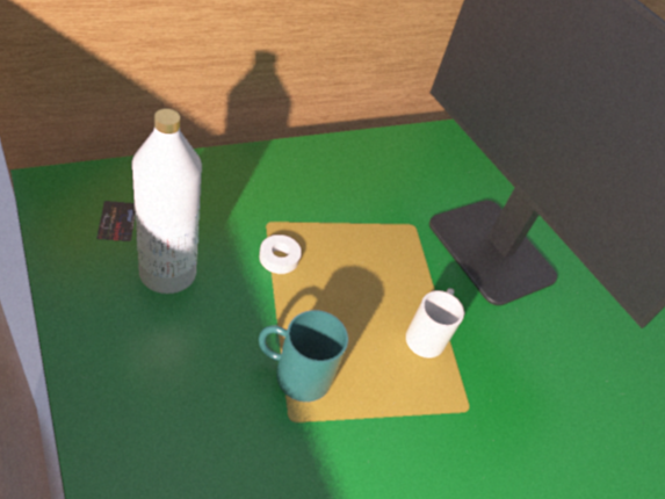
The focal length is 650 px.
What's the distance between the mug near x=313, y=344 and the bottle near x=167, y=205? A rough figure will do. Reply in plain English. Taking depth into account, the mug near x=313, y=344 and the bottle near x=167, y=205 are 29cm apart.
Estimate how far from the lens the bottle near x=167, y=205 is. A rough figure will do. Reply in plain English. Looking through the camera, the bottle near x=167, y=205 is about 87cm away.
So how far away from us is the card near x=116, y=221 in this picture? A rough figure will do. Reply in plain English. The depth of the card near x=116, y=221 is 109cm.
If you measured straight from pixel x=241, y=419 to pixel x=595, y=397 with a ruler, what would you get? A rough figure will do. Reply in plain English. A straight line from pixel x=241, y=419 to pixel x=595, y=397 would be 57cm long.
